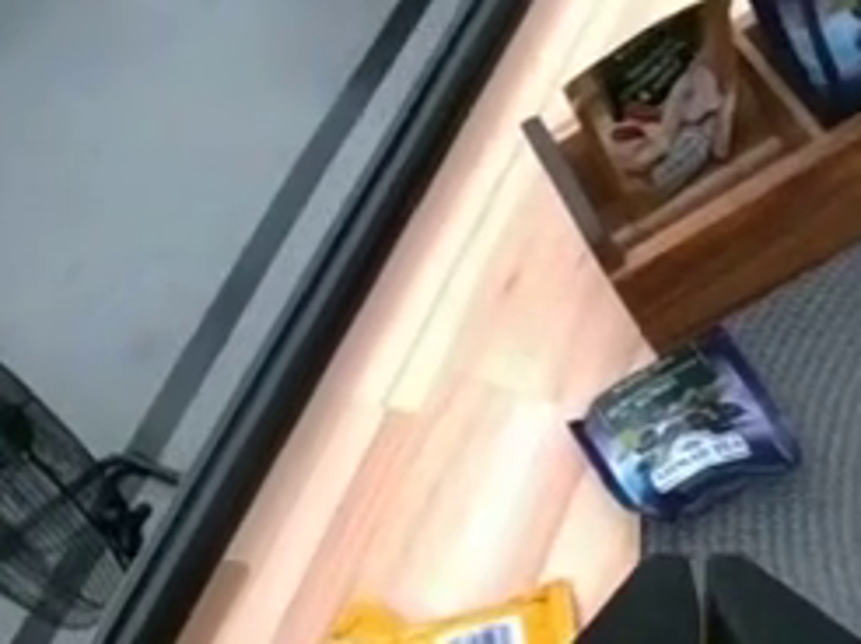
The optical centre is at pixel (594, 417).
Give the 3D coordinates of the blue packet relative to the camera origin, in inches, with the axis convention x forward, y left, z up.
(14.5, -1.2, -0.1)
